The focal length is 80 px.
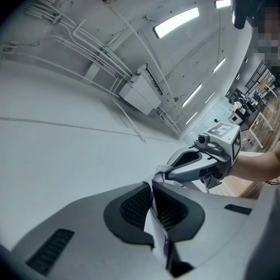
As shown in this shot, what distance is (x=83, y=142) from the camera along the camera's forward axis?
451mm

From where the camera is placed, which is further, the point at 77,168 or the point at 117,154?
the point at 117,154

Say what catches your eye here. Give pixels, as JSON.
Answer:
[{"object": "cloth", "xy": [158, 225]}]

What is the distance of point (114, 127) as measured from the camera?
84.8 centimetres

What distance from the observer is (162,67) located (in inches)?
70.35

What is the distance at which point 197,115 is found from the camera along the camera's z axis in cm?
506.1

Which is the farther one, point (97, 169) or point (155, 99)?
point (155, 99)

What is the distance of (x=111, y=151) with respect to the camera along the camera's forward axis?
1.808 ft

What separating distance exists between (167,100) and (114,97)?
236.3 centimetres

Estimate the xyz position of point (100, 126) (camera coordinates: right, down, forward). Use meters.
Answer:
(-0.346, -0.116, 0.693)

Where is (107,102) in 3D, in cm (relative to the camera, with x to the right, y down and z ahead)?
(-61.4, -69.1, 141.1)

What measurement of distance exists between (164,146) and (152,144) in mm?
438

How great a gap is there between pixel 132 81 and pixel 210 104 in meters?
6.38

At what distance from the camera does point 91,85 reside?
1140 millimetres

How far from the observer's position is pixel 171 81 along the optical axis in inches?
89.93

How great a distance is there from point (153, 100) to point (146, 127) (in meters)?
0.66

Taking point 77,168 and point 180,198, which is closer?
point 180,198

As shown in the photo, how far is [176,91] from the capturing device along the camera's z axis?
2.74 metres
